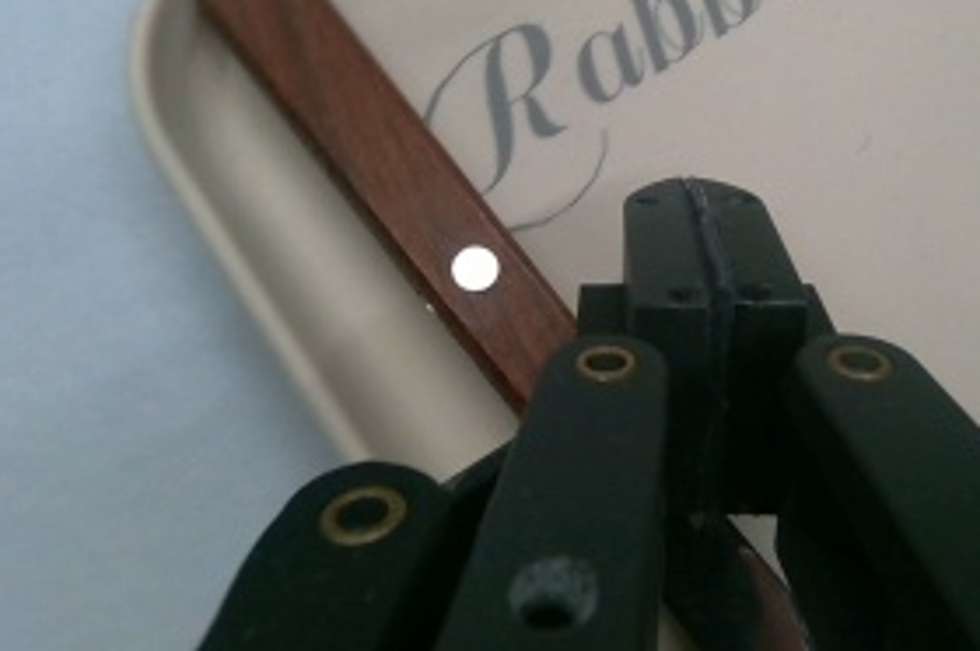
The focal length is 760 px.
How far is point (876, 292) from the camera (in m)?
0.117
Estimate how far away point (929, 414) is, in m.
0.064
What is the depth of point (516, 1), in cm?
12.8
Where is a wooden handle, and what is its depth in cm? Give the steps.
Position in the image: (383, 183)
Edge pixels: (359, 197), (436, 137)
Span in pixels = sqrt((436 - 359)**2 + (197 - 137)**2) = 98 px
Real span ~ 1.4 cm
Depth = focal length * real span / span in pixels = 760 * 1.4 / 98 = 10.9 cm
